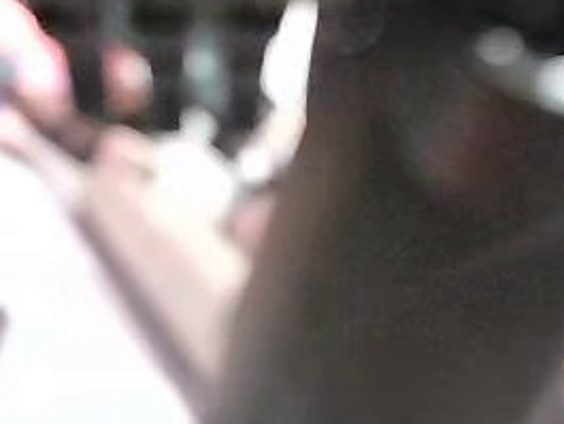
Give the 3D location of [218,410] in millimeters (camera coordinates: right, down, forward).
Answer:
(-9, 28, 91)

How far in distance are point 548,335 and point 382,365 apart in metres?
0.017

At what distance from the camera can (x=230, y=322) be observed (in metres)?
0.088

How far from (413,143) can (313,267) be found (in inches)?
0.71

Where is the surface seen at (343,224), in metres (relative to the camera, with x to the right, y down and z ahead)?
(0.006, 0.001, 0.067)

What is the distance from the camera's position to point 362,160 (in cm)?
6.5

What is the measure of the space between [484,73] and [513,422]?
0.043 m

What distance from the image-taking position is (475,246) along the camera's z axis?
0.064 metres

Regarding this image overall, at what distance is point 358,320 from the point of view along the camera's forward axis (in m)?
0.071

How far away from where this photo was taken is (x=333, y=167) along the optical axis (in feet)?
0.220

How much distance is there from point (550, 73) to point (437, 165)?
0.012 m

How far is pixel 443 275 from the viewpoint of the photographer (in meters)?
0.067

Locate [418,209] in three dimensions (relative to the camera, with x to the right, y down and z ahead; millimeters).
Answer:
(13, 0, 64)

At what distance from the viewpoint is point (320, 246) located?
0.228 feet

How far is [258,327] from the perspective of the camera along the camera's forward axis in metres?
0.080

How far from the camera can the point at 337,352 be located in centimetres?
7.4

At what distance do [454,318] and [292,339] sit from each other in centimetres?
1.8

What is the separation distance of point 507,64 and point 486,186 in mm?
11
